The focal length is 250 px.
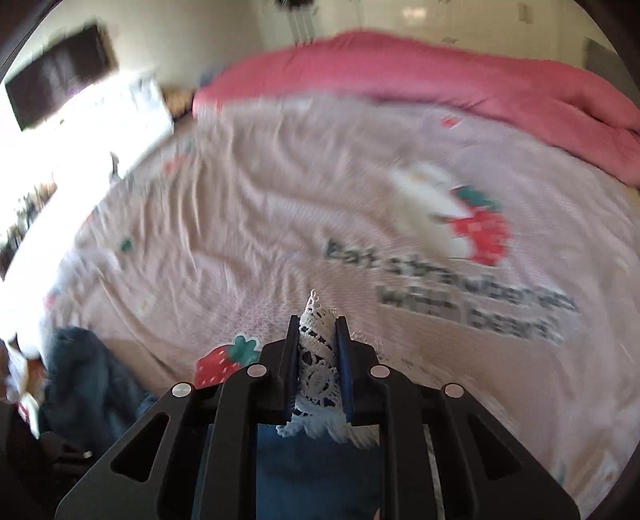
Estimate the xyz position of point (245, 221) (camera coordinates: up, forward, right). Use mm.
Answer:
(49, 278, -85)

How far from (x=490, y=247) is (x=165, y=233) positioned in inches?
15.97

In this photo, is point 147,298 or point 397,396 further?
point 147,298

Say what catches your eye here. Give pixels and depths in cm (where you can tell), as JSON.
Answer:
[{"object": "lace hem", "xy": [316, 360]}, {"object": "bed", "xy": [440, 80], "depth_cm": 34.0}]

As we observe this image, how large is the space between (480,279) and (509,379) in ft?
0.293

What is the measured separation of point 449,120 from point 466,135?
0.186 ft

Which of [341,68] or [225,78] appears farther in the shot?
[225,78]

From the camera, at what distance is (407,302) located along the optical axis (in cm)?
18.3

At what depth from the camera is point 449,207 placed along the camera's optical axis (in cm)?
22.5

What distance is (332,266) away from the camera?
218mm

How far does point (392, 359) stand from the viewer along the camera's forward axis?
0.525 ft

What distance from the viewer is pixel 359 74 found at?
0.410m

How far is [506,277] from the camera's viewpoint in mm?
170

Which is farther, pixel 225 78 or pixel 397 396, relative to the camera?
pixel 225 78

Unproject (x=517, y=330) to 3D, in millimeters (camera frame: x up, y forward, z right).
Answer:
(-53, 141, 158)

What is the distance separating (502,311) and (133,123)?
1790mm

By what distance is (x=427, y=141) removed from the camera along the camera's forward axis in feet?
0.977

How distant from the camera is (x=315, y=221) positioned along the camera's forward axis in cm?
25.5
